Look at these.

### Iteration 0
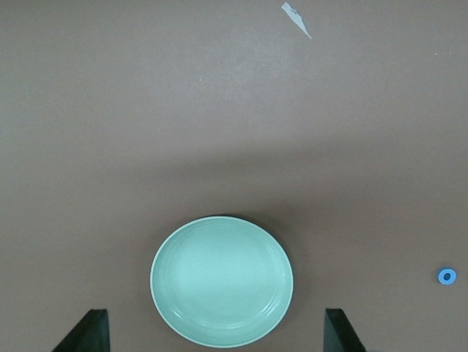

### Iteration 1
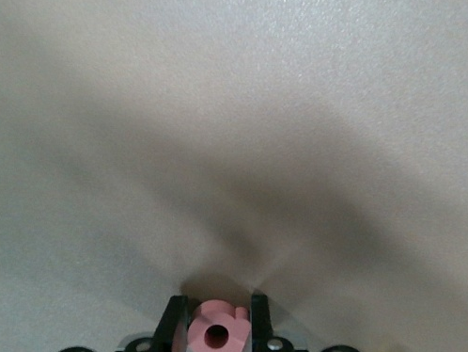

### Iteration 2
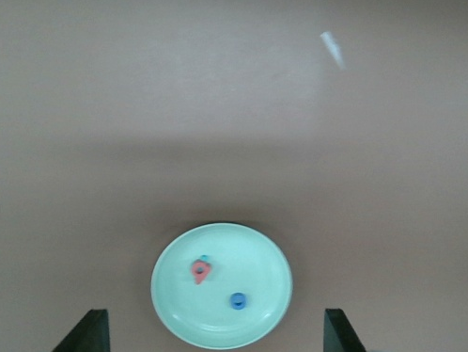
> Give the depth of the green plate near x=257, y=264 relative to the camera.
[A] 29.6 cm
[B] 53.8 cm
[B]
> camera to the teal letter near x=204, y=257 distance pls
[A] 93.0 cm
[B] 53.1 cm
[B]
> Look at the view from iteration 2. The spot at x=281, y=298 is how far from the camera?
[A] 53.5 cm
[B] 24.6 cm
[A]
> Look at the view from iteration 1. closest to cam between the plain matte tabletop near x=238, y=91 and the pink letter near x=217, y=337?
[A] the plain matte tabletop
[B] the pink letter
[A]
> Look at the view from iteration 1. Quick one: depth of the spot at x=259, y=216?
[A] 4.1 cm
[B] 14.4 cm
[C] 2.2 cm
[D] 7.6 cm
[B]
